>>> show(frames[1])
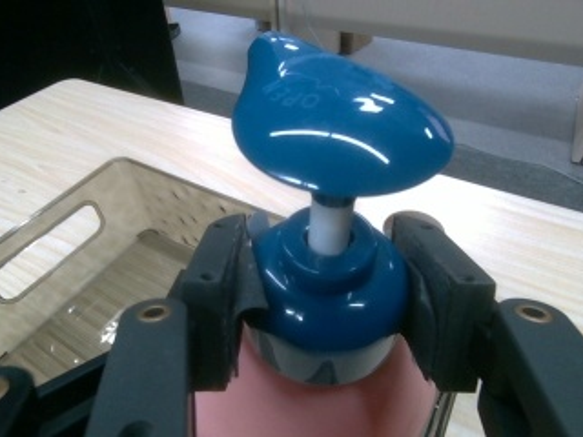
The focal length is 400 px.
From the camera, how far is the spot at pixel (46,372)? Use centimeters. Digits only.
25.3

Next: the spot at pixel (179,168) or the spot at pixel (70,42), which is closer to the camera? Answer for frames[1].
spot at pixel (179,168)

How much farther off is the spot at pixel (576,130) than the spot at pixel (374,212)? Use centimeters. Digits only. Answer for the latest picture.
123.7

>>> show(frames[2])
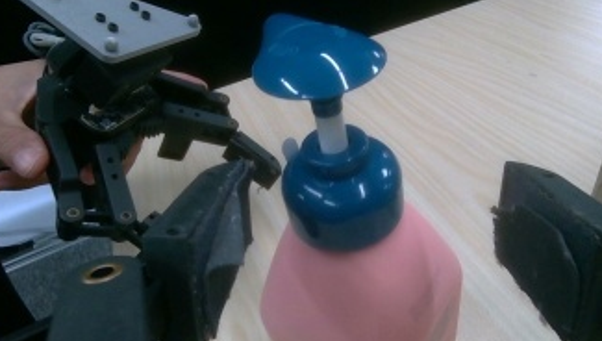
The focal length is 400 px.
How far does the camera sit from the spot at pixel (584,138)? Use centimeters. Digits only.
29.1

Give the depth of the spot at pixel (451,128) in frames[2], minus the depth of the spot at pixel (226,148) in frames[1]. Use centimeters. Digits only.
-10.5

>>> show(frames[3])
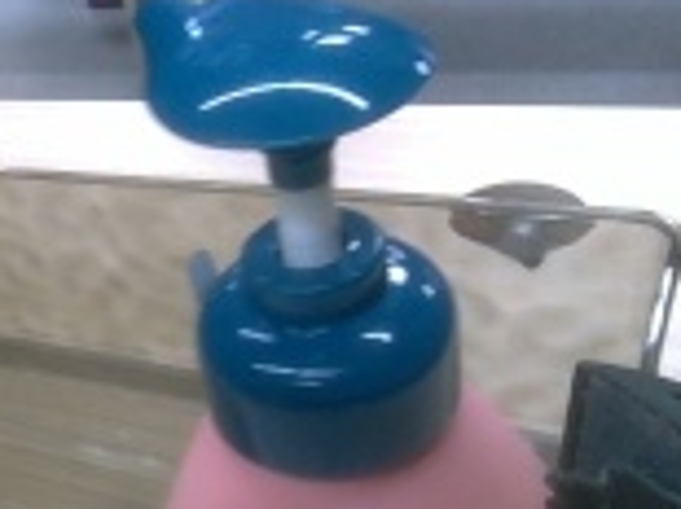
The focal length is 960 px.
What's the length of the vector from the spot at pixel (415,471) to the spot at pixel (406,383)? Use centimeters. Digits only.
1.6

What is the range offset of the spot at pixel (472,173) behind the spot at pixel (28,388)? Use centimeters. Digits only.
8.7

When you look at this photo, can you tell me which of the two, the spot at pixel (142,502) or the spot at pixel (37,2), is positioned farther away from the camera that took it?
spot at pixel (37,2)

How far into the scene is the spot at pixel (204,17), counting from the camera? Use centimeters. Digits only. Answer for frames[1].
279.5

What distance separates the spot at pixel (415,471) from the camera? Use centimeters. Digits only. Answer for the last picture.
14.1

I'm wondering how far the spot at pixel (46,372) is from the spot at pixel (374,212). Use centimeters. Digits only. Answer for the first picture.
27.5

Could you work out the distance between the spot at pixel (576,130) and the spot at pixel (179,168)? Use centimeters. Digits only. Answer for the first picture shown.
174.0

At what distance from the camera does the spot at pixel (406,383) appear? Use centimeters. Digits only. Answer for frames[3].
13.3

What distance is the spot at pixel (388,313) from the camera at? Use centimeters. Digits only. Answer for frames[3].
13.4

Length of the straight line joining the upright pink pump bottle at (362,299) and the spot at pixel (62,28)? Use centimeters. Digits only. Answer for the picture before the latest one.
16.8

